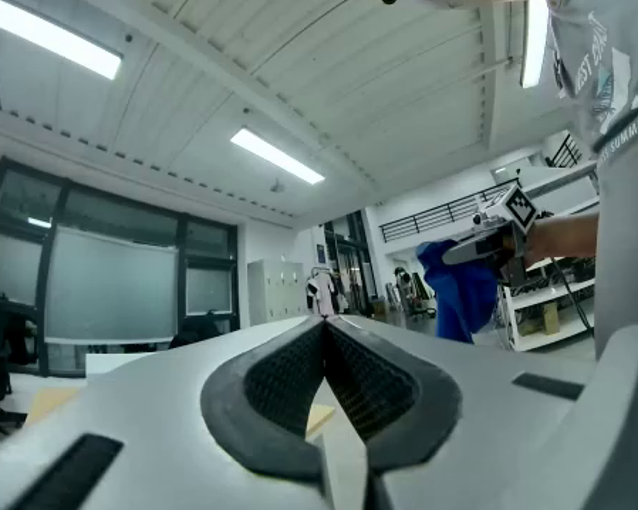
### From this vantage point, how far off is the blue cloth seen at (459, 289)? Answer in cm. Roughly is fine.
30

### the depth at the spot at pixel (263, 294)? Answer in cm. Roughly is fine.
316

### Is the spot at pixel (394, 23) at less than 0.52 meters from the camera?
Nope.

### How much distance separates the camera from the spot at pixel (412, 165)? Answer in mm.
3113

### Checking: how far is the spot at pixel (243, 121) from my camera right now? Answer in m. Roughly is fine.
1.85

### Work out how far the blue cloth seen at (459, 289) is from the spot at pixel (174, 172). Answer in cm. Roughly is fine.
330

